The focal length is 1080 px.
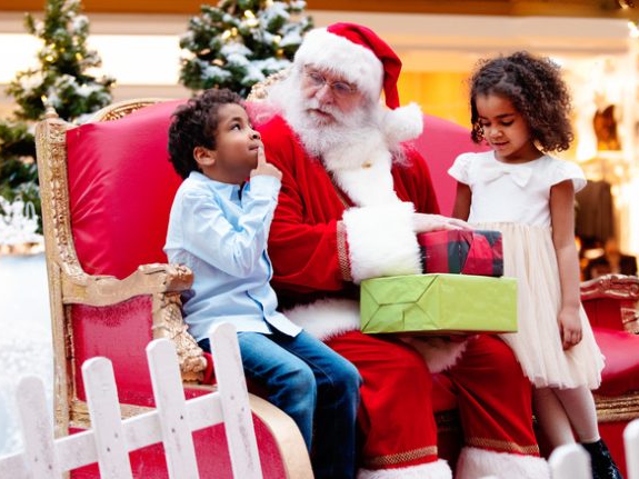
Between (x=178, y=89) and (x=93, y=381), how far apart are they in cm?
618

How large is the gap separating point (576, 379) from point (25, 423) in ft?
5.25

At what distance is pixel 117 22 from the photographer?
7.84 m

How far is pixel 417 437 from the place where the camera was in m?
2.71

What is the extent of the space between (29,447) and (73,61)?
151 inches

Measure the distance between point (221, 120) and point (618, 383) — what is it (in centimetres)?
154

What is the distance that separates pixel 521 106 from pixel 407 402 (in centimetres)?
91

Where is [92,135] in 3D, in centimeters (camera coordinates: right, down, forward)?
(-71, -33, 339)

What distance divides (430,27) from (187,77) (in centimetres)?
287

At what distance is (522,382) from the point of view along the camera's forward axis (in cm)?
295

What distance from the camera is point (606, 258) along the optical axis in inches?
315

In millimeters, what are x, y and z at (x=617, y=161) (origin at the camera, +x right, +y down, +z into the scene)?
(2355, -615, 8565)

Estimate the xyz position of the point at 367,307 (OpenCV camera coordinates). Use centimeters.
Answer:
(12, 17, 280)

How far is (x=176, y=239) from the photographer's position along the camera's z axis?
2797 mm

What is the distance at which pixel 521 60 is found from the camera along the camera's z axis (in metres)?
3.12

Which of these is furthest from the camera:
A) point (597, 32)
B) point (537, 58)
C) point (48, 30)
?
point (597, 32)

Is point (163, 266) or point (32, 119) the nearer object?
point (163, 266)

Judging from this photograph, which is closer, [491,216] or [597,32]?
[491,216]

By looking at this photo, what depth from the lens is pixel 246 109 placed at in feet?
10.3

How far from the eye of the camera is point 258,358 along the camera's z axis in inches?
102

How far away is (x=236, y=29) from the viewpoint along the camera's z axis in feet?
18.4

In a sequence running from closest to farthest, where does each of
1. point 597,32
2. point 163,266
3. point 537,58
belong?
point 163,266
point 537,58
point 597,32

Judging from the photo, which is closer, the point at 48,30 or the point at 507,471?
the point at 507,471
